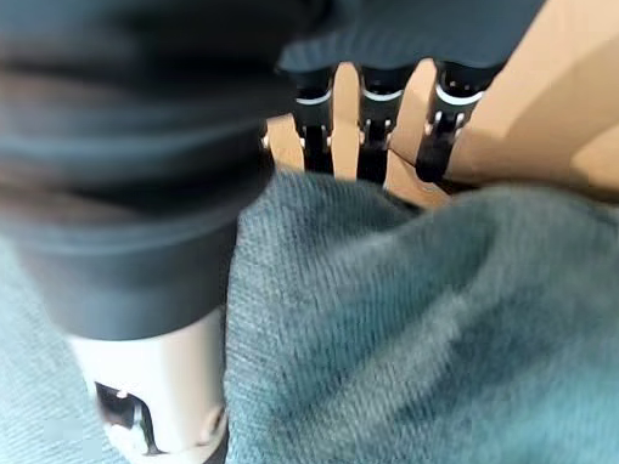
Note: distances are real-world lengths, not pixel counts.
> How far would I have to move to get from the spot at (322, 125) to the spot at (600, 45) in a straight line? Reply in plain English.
The straight-line distance between the spot at (322, 125) and the spot at (600, 45) is 9.6 cm.
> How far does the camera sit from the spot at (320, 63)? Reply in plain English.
Seen from the camera, the spot at (320, 63) lies at a depth of 7.8 cm.
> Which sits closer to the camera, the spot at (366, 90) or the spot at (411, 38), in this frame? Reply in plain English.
Comparing the spot at (366, 90) and the spot at (411, 38), the smaller distance from the camera belongs to the spot at (411, 38).
